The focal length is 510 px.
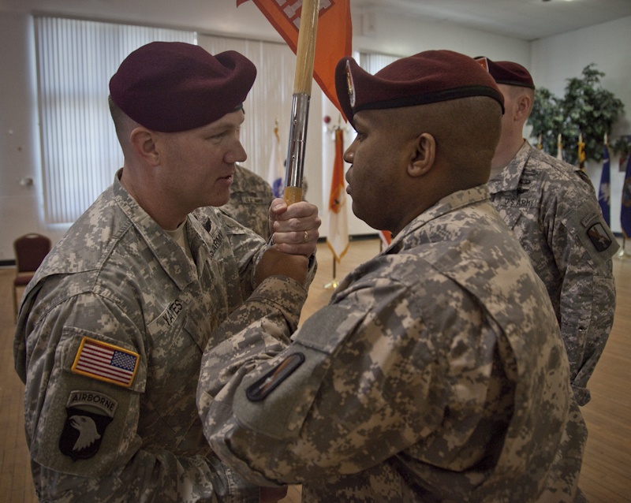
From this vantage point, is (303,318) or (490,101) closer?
(490,101)

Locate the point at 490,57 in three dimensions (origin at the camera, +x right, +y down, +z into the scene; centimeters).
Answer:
(396, -437, 1153)

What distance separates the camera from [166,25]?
336 inches

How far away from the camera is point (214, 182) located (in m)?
1.30

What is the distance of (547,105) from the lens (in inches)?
423

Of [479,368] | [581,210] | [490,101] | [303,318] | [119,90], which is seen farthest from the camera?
[303,318]

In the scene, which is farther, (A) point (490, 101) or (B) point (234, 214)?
(B) point (234, 214)

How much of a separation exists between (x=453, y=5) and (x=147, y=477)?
35.4ft

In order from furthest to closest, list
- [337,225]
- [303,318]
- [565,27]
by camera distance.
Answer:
[565,27] → [337,225] → [303,318]

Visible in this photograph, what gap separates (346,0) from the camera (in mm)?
1624

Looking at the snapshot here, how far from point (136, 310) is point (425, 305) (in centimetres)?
61

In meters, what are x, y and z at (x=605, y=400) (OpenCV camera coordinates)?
(1.99, 1.02, 3.51)

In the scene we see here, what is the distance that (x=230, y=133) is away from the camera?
4.20 feet

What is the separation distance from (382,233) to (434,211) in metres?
5.76

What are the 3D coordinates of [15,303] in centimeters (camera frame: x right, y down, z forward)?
(-294, 51, 501)

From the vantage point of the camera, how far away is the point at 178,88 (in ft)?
3.71

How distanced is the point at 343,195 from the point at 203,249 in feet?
20.2

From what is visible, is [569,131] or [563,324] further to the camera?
[569,131]

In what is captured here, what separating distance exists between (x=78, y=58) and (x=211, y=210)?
762 centimetres

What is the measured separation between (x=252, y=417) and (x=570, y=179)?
1.93 metres

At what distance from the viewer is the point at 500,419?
0.83m

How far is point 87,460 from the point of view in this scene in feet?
3.11

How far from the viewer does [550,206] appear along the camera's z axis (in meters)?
2.17
